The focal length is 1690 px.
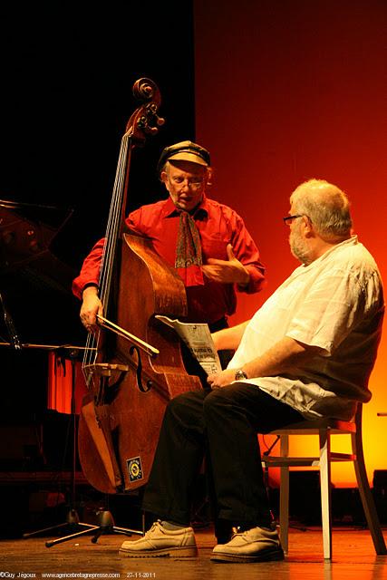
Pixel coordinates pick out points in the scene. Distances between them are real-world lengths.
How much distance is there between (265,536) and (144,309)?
4.65ft

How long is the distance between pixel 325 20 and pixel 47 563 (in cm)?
681

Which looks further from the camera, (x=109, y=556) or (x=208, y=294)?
(x=208, y=294)

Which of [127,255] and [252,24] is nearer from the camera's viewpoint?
[127,255]

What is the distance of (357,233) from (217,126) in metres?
1.35

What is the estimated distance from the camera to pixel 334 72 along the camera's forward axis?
1102cm

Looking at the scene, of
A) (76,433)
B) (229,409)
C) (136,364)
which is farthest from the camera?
(76,433)

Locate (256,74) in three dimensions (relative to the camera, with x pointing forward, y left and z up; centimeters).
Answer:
(1139, -43, 145)

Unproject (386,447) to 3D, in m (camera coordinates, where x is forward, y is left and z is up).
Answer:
(10.62, -1.21, -0.99)

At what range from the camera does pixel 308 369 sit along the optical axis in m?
5.29

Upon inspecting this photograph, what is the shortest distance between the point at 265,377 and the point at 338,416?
0.30 metres

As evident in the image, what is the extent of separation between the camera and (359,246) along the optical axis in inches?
216

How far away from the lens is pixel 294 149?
11.1m

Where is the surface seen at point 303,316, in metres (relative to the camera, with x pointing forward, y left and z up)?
(5.18, -0.34, -0.08)

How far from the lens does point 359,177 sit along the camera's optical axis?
1089 cm

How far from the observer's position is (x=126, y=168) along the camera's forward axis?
6617 millimetres

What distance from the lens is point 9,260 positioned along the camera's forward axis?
8.82 metres

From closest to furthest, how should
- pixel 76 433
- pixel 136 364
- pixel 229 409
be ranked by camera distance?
pixel 229 409
pixel 136 364
pixel 76 433

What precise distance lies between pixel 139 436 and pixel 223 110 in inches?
234

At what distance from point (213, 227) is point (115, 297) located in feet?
2.09

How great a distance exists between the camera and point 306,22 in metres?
11.2

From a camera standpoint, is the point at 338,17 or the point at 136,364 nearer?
the point at 136,364

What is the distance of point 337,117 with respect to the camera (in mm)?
11016
